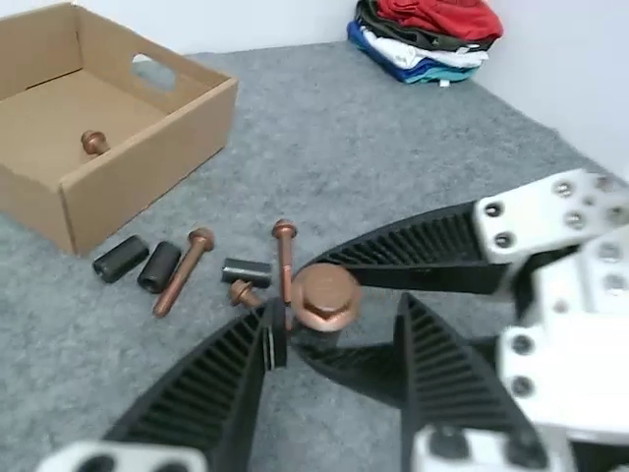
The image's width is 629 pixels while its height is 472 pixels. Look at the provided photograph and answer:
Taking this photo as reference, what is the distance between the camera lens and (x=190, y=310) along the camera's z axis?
30.3 cm

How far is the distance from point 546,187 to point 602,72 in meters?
0.580

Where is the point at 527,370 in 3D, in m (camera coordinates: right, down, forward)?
(0.051, 0.032, 0.106)

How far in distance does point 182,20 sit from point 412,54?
11.93 inches

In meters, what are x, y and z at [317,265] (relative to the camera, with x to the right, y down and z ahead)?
(0.002, 0.009, 0.139)

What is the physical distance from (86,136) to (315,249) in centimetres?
21.0

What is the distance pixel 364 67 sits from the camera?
648 mm

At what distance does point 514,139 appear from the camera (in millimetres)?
603

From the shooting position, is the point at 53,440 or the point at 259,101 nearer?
the point at 53,440

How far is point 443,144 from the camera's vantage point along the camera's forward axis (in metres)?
0.547

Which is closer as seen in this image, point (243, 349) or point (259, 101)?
point (243, 349)

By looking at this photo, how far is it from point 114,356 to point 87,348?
1.6cm

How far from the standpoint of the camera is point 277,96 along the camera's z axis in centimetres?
52.6

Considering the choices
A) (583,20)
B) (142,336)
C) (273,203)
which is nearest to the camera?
(142,336)

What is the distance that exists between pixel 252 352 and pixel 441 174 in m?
0.434

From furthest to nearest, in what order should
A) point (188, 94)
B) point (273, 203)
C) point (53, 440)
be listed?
point (188, 94) > point (273, 203) > point (53, 440)

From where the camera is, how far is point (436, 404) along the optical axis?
85mm

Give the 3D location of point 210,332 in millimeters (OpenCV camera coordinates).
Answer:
(-68, 64, 295)

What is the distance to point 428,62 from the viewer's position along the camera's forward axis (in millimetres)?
627

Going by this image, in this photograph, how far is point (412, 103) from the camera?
0.602 metres

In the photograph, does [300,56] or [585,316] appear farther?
[300,56]

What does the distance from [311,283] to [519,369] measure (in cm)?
6.0

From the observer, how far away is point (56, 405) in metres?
0.242
